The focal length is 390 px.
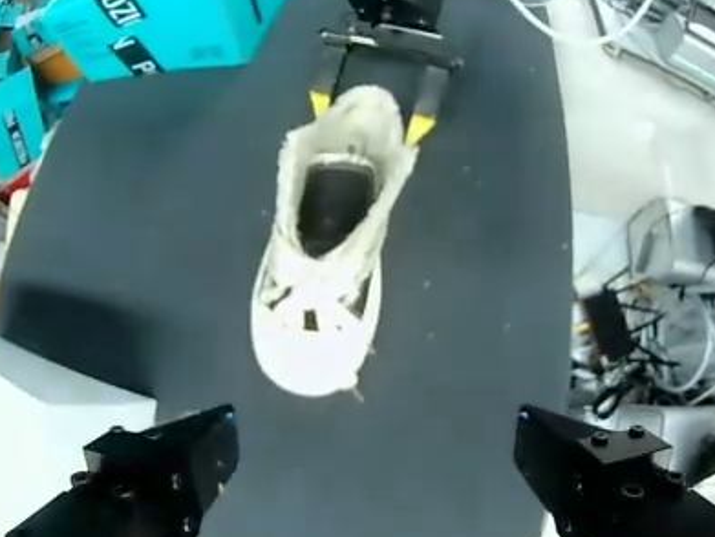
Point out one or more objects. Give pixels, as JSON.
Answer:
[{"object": "shoe", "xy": [328, 242]}]

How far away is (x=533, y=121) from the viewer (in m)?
0.363

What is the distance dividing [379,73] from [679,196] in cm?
141.5

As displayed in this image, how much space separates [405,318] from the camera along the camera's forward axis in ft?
1.035

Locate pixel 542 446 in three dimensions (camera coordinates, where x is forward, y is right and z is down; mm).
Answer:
(86, 48, 47)

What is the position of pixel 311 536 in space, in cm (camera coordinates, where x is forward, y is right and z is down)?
(27.0, -4.1, 22.6)

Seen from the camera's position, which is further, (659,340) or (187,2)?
(659,340)

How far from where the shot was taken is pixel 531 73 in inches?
15.11

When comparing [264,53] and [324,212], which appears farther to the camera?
[264,53]

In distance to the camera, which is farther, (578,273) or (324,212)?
(578,273)

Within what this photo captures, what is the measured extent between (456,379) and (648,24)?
7.217 ft

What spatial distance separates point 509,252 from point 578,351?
2.460ft

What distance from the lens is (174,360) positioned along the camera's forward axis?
0.318 meters

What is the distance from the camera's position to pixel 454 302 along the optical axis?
0.317 m

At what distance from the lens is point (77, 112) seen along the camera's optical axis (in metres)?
0.420

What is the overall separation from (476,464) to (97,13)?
0.616 m

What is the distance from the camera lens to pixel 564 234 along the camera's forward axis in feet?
1.073

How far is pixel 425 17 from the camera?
10.49 inches
